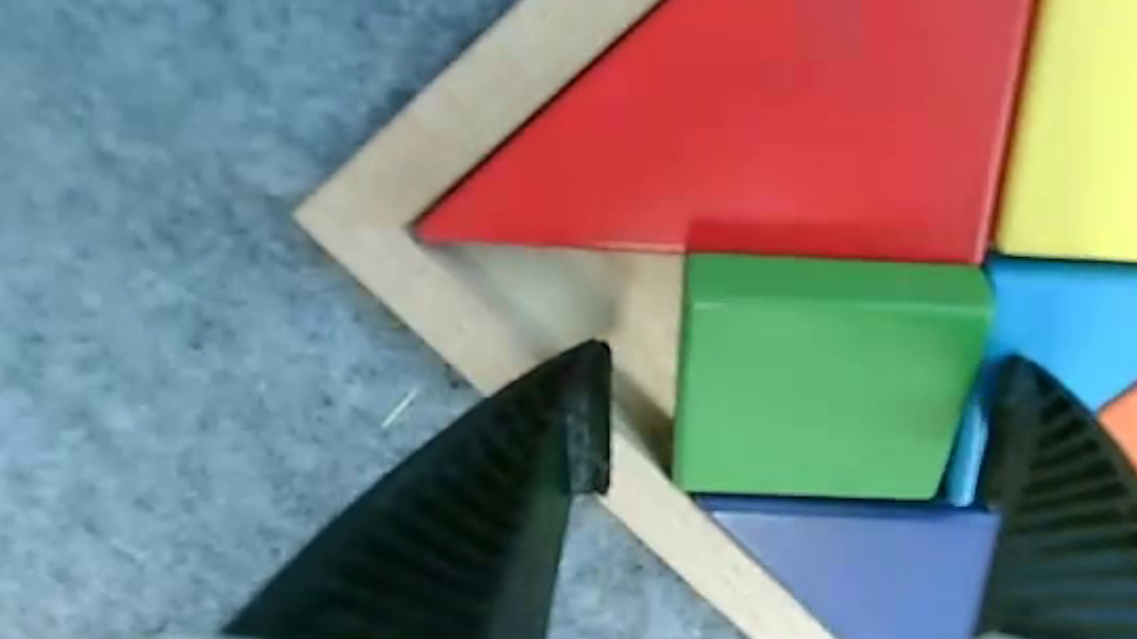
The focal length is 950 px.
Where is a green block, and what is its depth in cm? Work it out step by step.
Location: (831, 368)
Edges: (680, 372), (970, 385)
Span in the image = sqrt((970 - 680)**2 + (385 - 372)**2) = 290 px
Real span ~ 3.5 cm
Depth = focal length * real span / span in the image = 950 * 3.5 / 290 = 11.5 cm
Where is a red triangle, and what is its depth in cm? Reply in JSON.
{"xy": [812, 101], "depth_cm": 10.5}
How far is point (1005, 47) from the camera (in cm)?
10.3
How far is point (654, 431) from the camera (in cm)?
12.7
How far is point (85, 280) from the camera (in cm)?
12.2
